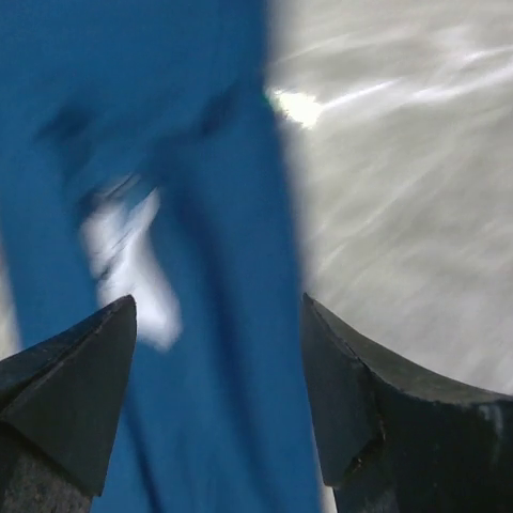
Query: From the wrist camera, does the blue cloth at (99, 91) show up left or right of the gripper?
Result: left
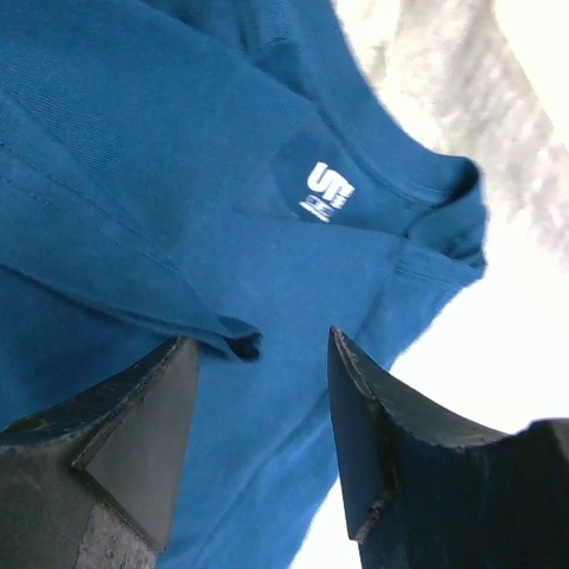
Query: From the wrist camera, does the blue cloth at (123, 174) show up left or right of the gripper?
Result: left
